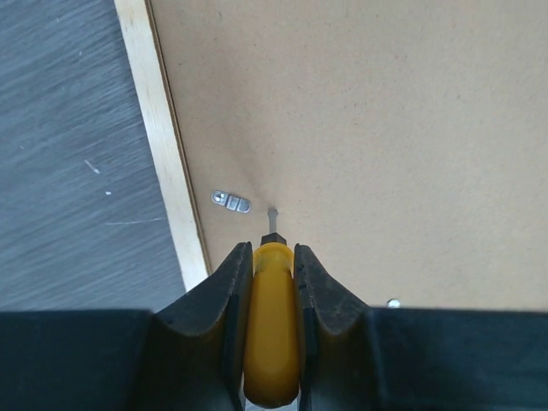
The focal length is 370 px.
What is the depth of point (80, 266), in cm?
23.3
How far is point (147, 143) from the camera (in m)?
0.216
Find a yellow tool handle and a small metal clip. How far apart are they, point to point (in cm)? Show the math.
Yellow tool handle: at (271, 367), depth ≈ 8.6 cm
Small metal clip: at (235, 203), depth ≈ 22.0 cm
Difference in the image plane ≈ 4.6 cm
Depth difference = 22.0 − 8.6 = 13.4 cm
Straight-line distance = √(difference in the image plane² + depth difference²) = √(4.6² + 13.4²) = 14.2 cm
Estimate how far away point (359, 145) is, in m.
0.213
